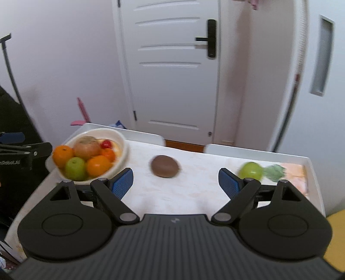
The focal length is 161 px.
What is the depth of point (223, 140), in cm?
138.6
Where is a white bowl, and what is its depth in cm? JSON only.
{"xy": [122, 138], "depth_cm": 38.7}
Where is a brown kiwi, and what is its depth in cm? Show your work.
Position in the image: (165, 166)
Opposite edges: (150, 164), (180, 168)
Size in pixels = √((180 - 150)² + (168 - 164)²) = 30 px
Real size ≈ 6.3 cm
Depth = focal length · real size / size in pixels = 161 · 6.3 / 30 = 33.8 cm
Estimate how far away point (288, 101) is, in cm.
30.1
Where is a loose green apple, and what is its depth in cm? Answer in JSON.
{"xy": [250, 170], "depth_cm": 27.0}
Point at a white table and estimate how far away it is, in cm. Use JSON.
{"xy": [194, 194], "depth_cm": 29.1}
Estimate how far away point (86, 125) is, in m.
0.449
